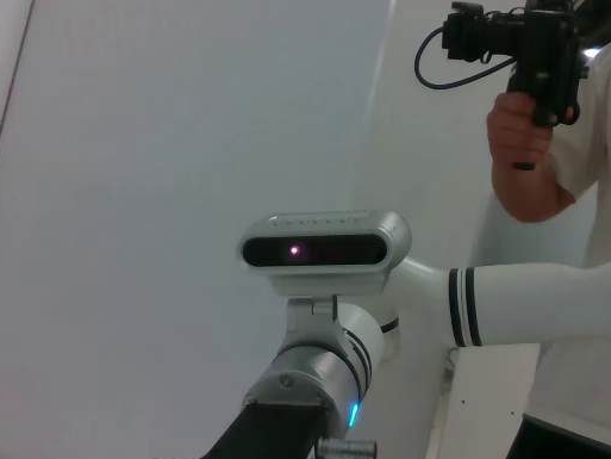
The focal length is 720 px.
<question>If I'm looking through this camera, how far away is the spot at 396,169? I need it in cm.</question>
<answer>185.5 cm</answer>
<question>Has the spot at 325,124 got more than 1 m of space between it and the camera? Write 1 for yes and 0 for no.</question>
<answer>0</answer>
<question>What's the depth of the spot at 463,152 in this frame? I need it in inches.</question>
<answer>73.4 in</answer>
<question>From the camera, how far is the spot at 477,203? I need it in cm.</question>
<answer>186.3 cm</answer>
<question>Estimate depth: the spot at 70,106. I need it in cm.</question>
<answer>82.0 cm</answer>
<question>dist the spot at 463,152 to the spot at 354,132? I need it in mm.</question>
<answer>1108 mm</answer>
